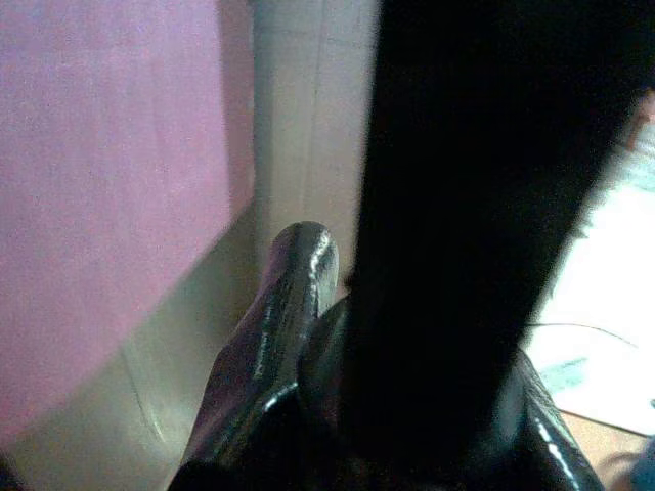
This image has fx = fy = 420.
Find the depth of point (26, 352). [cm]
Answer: 36.1 cm
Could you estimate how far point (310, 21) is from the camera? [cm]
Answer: 72.1 cm
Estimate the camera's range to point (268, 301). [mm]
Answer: 73 mm
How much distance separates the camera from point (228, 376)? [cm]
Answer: 6.3 cm
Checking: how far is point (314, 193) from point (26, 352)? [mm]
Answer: 614 mm
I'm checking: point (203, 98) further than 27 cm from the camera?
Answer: Yes
